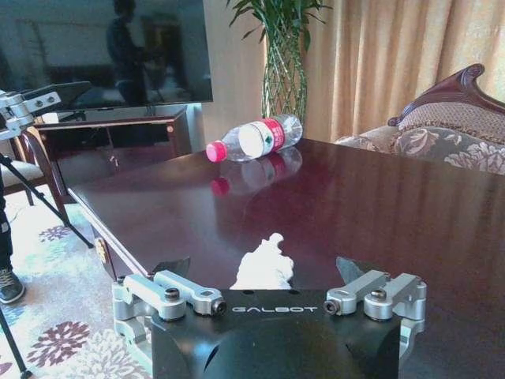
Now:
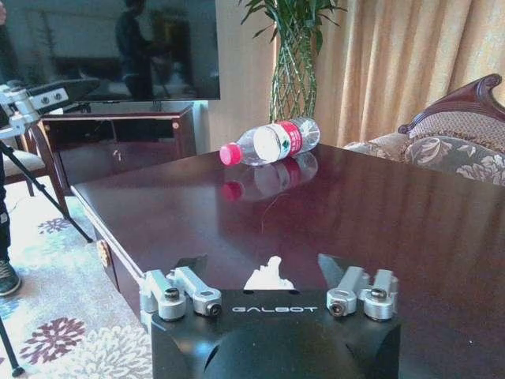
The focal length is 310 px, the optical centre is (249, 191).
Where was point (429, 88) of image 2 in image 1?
[417, 80]
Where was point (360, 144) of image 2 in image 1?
[351, 138]
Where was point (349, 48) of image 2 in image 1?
[337, 45]
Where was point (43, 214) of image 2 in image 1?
[43, 222]
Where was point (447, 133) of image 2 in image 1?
[433, 124]
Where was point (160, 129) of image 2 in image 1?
[155, 133]
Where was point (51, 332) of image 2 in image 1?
[57, 335]
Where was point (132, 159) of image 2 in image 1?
[129, 165]
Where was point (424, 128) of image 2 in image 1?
[413, 119]
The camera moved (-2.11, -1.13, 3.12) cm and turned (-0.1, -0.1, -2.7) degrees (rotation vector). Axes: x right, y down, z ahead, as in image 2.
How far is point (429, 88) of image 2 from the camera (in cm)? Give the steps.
In image 1: (417, 80)
Lens distortion: small
With the camera's turn undone = (417, 80) rotated by (0.1, 0.1, 2.7) degrees = (423, 87)
Shift in x = 423 − 429 = -6 px, too small to triangulate
Depth ≈ 197.8 cm
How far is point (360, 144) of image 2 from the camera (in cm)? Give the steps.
In image 1: (351, 138)
Lens distortion: small
With the camera's turn undone = (351, 138) rotated by (0.1, 0.1, 2.7) degrees = (354, 142)
Shift in x = 354 − 360 = -6 px, too small to triangulate
Depth ≈ 140.9 cm
